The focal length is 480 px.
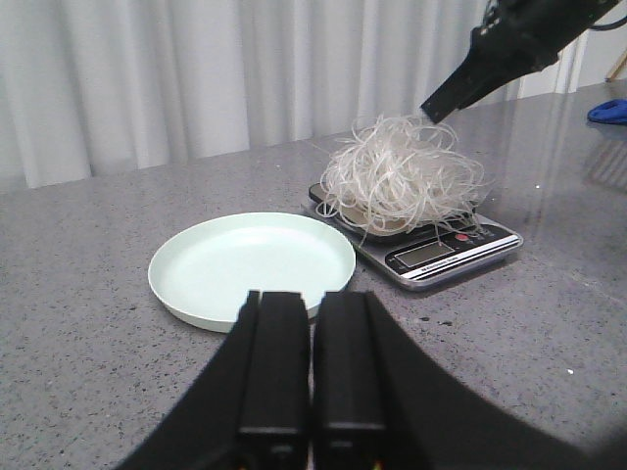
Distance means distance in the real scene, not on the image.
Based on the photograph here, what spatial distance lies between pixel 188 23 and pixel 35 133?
0.845 ft

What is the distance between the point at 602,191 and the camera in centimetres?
61.3

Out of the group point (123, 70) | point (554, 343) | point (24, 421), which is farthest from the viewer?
point (123, 70)

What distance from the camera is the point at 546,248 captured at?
48.6 centimetres

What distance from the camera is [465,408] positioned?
0.233 ft

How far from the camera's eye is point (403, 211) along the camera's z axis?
1.411ft

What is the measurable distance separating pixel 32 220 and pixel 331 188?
0.350 metres

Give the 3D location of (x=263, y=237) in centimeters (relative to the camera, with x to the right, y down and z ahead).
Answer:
(-5.4, 2.5, 50.2)

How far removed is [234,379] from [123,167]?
70.1cm

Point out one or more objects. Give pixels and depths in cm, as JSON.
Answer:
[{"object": "vermicelli", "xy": [402, 176], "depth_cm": 43.0}, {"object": "plate", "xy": [252, 267], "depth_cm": 45.1}]

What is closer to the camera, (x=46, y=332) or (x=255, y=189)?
(x=46, y=332)

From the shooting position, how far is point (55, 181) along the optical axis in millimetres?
665

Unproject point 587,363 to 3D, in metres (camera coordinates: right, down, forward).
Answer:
(0.192, 0.106, 0.340)

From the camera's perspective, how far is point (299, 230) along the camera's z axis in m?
0.499

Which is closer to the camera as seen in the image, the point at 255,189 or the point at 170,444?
the point at 170,444

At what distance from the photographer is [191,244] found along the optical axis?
47.9 centimetres

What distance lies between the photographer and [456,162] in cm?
46.0
